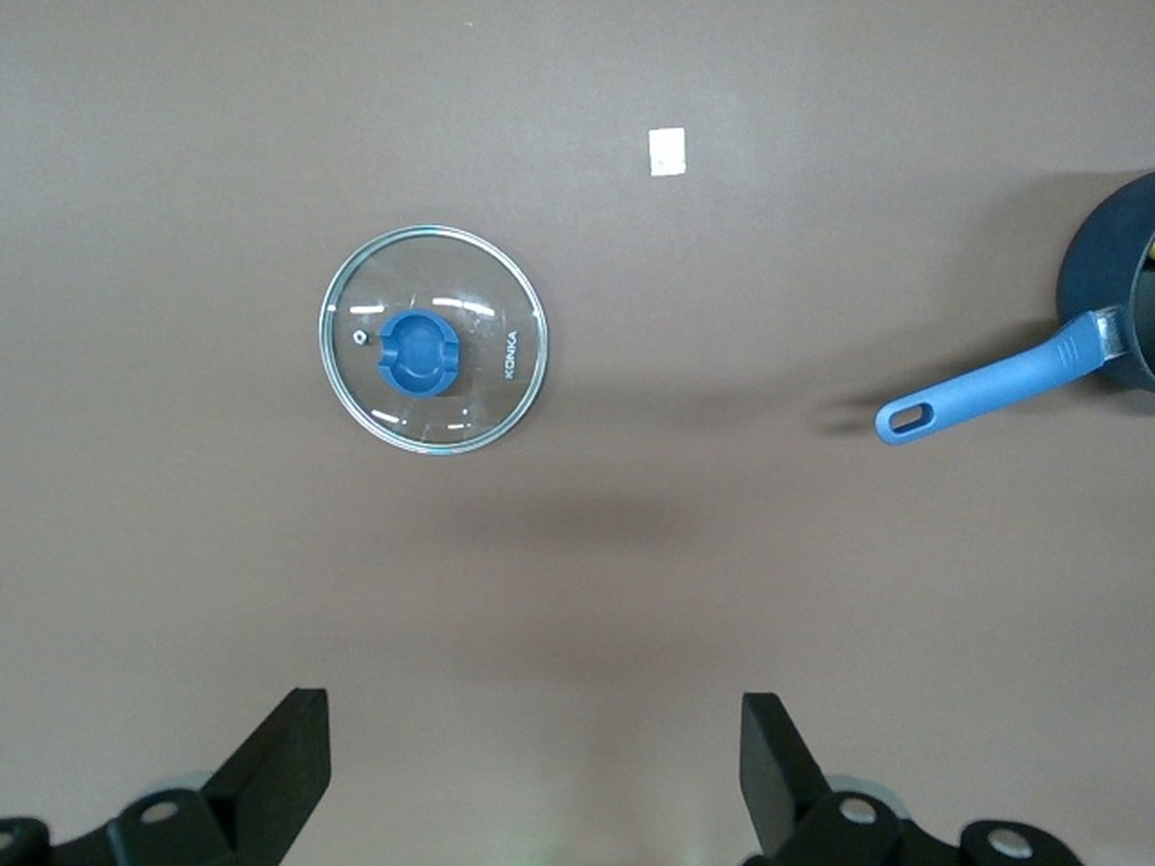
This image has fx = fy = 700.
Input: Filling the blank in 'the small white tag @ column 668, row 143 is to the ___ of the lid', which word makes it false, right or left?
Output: left
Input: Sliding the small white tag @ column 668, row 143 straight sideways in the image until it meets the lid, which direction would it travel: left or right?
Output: left
